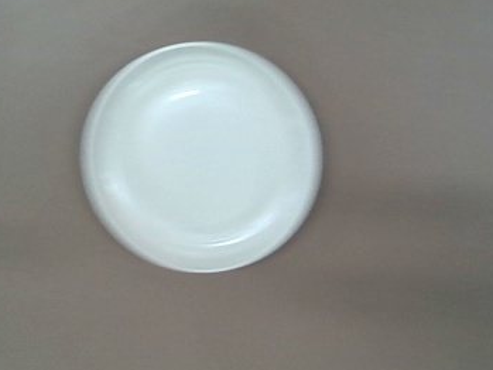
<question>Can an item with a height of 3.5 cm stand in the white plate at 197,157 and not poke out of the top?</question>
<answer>No</answer>
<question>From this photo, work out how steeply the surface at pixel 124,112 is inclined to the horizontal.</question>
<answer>27 deg</answer>
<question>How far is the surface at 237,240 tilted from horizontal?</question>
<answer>21 deg</answer>
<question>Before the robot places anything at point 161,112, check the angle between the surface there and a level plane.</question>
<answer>3 deg</answer>
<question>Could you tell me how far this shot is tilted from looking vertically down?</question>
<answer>12 deg</answer>
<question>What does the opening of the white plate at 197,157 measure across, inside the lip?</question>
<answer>18.8 cm</answer>
